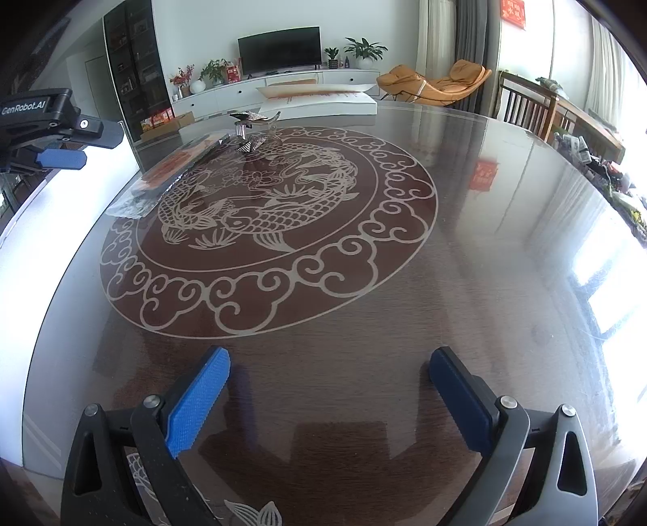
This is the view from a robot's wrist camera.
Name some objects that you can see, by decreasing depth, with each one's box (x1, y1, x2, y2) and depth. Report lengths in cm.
1. white tv cabinet: [172, 68, 380, 120]; 208.4 cm
2. cardboard box: [140, 112, 195, 142]; 197.4 cm
3. white vase: [190, 80, 206, 94]; 194.6 cm
4. brown lounge chair: [376, 59, 492, 106]; 134.9 cm
5. white box: [260, 92, 377, 120]; 34.5 cm

